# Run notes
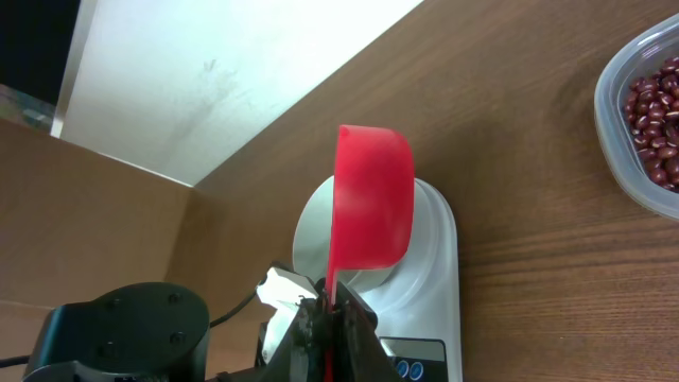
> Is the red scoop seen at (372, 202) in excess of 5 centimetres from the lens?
Yep
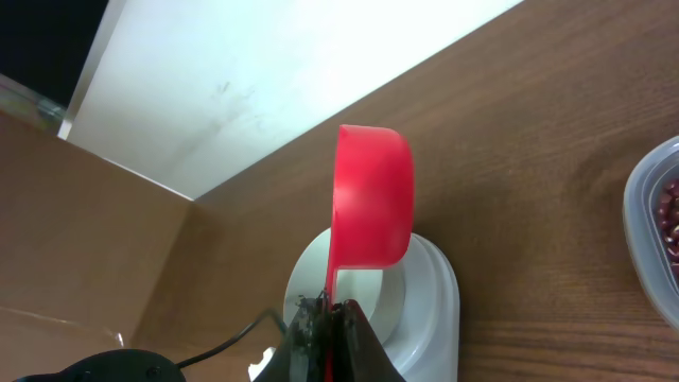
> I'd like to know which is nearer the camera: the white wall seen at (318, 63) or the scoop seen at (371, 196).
The scoop
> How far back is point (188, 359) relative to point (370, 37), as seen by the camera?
8.7 centimetres
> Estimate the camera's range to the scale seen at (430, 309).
27.3 centimetres
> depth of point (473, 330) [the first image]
27.2 centimetres
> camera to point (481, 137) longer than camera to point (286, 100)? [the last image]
Nope
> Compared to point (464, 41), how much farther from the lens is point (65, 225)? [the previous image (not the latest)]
44.8 centimetres
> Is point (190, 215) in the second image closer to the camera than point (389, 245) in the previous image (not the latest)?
Nope
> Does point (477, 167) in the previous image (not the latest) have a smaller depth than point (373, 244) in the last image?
Nope
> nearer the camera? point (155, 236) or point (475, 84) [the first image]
Point (475, 84)
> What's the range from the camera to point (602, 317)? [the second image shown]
22.2 centimetres
